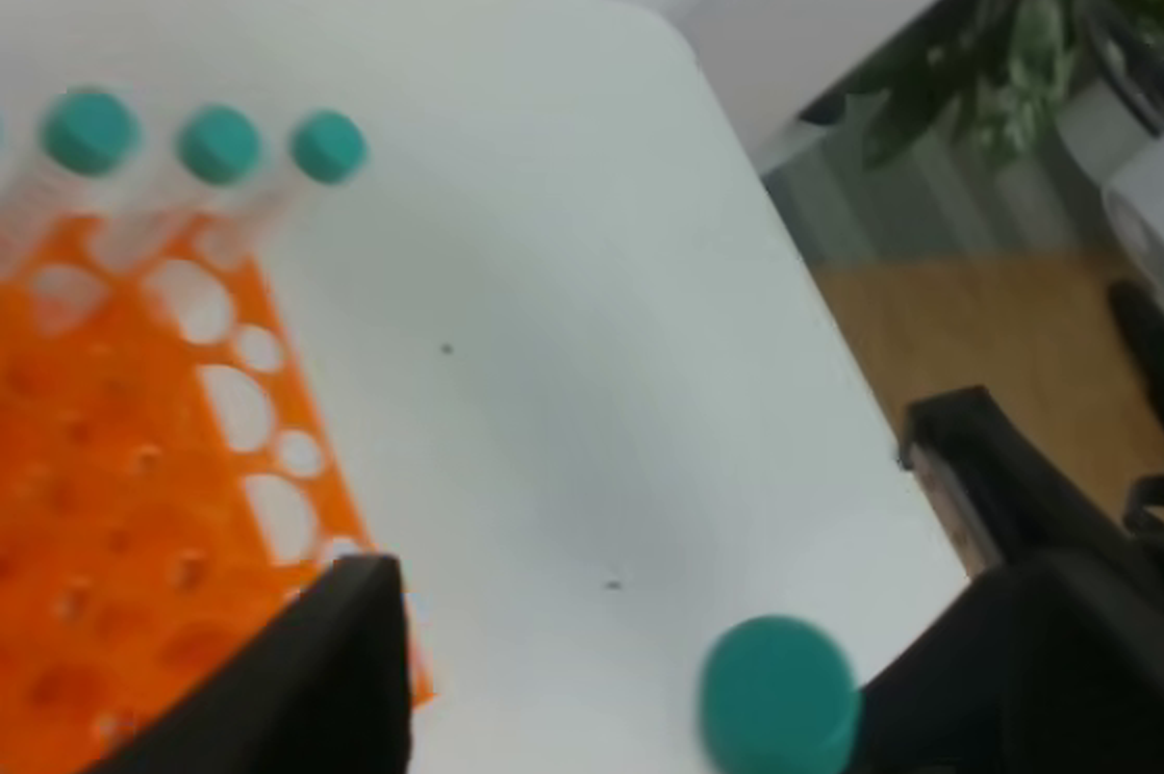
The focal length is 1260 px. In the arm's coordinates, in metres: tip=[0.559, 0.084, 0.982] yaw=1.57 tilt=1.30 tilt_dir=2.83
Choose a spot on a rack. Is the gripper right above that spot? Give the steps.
Rack: at (144, 492)
Going straight down, the gripper lands: below the picture
Offset right in the picture ~ 0.032 m
Offset up in the picture ~ 0.158 m
Picture right, in the arm's axes = (cos(yaw), sin(yaw)) = (cos(1.57), sin(1.57)) = (0.001, 1.000)
Picture up, in the arm's axes = (-sin(yaw), cos(yaw)) = (-1.000, 0.001)
Move = offset right * picture right + offset up * picture up = 0.032 * (0.001, 1.000) + 0.158 * (-1.000, 0.001) = (-0.158, 0.032) m
Target = tip + move = (0.559, 0.084) + (-0.158, 0.032) = (0.401, 0.116) m
Distance to move = sqrt((-0.158)**2 + 0.032**2) = 0.161 m
Lined up (within 0.02 m)? 0.161 >= 0.02, so no
